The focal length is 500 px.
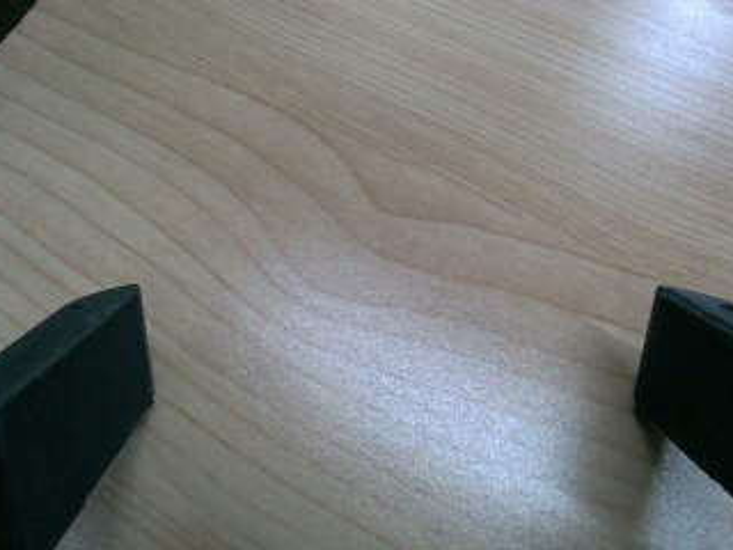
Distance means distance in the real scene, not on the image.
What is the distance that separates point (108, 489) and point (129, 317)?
1.41 inches

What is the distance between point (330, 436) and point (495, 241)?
0.183 feet

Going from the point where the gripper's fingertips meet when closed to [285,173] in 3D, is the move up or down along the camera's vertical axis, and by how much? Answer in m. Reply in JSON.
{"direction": "up", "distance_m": 0.031}

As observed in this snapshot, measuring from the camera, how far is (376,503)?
89 millimetres

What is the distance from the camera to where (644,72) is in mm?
138

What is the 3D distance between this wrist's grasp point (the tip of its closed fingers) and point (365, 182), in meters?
0.030

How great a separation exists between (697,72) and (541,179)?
0.198 feet

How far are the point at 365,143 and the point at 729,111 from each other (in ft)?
0.314

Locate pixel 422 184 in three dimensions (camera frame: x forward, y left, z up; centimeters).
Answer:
(11.9, -1.3, 2.2)

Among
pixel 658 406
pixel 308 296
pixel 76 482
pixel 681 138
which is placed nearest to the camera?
pixel 76 482

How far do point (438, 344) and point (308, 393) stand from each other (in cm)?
2.8

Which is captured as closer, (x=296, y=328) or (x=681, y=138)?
(x=296, y=328)

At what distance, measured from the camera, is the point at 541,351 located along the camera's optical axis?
102 millimetres

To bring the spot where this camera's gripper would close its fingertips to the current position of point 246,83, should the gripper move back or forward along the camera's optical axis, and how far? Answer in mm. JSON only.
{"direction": "forward", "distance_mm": 19}

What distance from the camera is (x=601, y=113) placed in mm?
131

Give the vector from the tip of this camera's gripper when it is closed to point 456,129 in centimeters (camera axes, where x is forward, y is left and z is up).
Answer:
(1.5, -1.8, 4.3)

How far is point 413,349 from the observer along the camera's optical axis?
0.102 m

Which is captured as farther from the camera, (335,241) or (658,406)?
(335,241)

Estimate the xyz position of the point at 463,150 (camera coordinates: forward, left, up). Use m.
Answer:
(0.124, -0.024, 0.031)

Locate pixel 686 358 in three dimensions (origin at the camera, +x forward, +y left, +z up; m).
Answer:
(0.077, -0.049, -0.013)

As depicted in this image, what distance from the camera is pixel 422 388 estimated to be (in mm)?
98

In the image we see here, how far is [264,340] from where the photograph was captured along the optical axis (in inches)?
3.99

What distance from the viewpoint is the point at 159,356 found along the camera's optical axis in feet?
0.326

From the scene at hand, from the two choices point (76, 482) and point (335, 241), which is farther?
point (335, 241)

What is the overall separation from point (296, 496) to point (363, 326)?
3.5cm

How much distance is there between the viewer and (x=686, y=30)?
14.5 cm

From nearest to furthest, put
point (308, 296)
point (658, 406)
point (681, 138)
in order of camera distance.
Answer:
point (658, 406), point (308, 296), point (681, 138)
